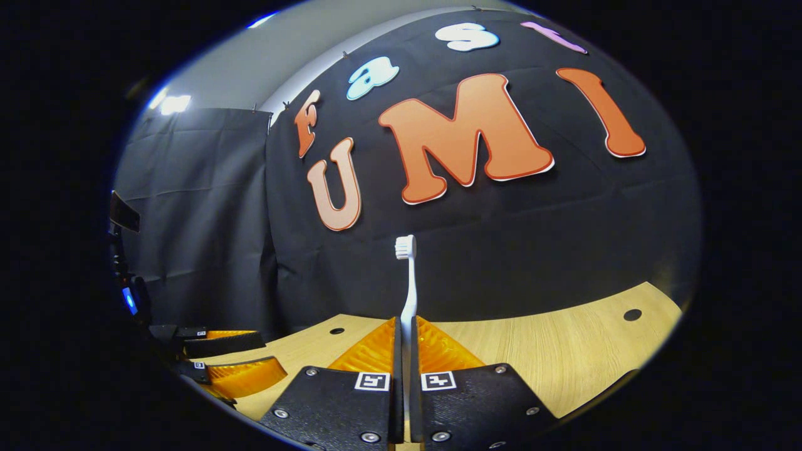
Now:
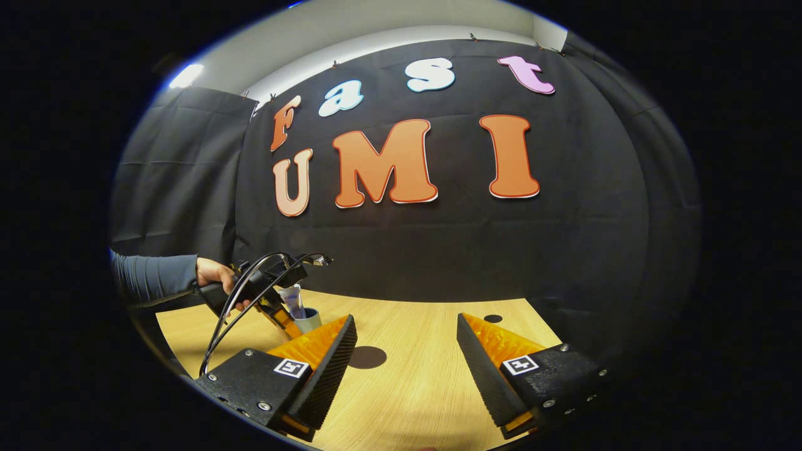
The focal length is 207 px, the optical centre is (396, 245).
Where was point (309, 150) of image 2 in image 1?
[348, 140]
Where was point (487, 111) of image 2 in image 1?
[556, 65]
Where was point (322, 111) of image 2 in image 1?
[351, 95]
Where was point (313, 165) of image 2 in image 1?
[357, 157]
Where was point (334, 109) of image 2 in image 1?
[366, 88]
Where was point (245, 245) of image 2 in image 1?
[291, 274]
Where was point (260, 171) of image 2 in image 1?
[292, 184]
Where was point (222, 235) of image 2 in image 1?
[260, 265]
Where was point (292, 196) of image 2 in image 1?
[337, 204]
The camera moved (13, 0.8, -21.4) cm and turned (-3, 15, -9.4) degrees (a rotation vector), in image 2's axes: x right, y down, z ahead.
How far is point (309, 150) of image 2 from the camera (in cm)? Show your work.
Same point in image 1: (348, 140)
Lens distortion: too large to triangulate
Depth ≈ 69.5 cm
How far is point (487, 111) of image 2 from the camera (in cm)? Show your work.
Same point in image 1: (556, 65)
Lens distortion: too large to triangulate
Depth ≈ 44.5 cm
